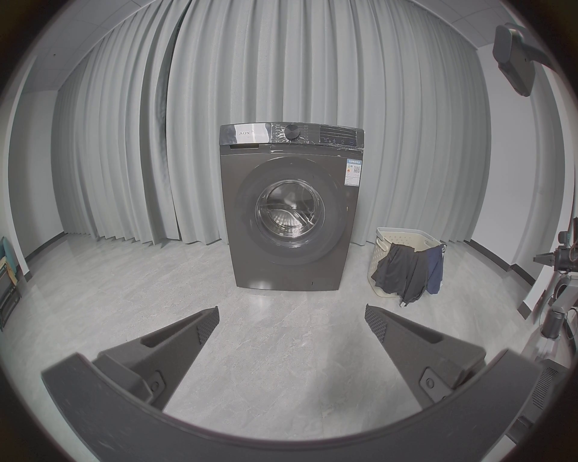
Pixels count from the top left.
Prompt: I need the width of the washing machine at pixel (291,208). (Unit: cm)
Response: Around 58.0 cm, I'd say.

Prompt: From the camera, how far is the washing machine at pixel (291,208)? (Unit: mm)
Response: Its depth is about 673 mm.

